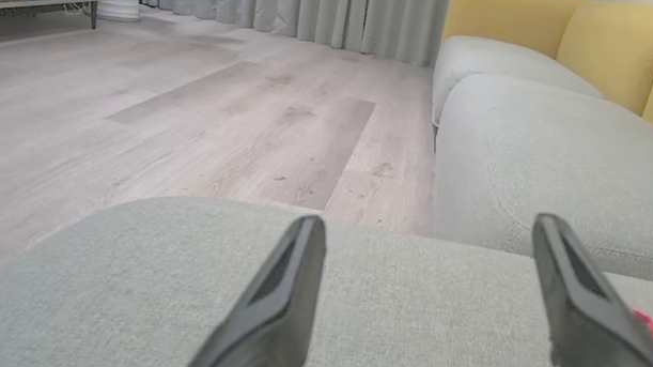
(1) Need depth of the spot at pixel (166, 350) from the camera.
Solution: 0.29 meters
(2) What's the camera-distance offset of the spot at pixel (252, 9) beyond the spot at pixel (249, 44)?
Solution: 0.51 meters
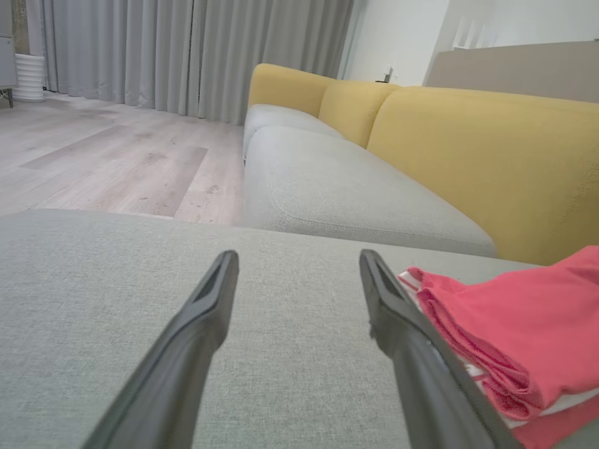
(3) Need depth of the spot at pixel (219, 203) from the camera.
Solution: 1.39 meters
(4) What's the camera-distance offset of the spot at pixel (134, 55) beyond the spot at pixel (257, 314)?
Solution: 2.80 meters
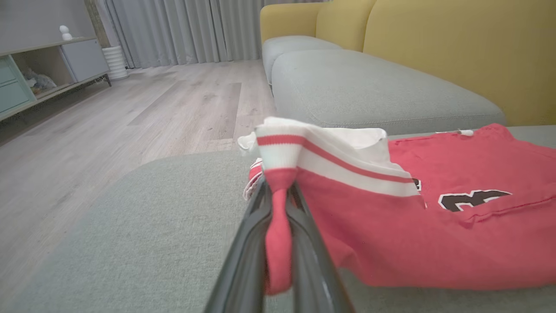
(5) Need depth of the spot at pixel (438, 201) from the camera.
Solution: 0.21 meters
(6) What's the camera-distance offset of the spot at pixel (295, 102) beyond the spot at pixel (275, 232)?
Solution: 0.61 meters
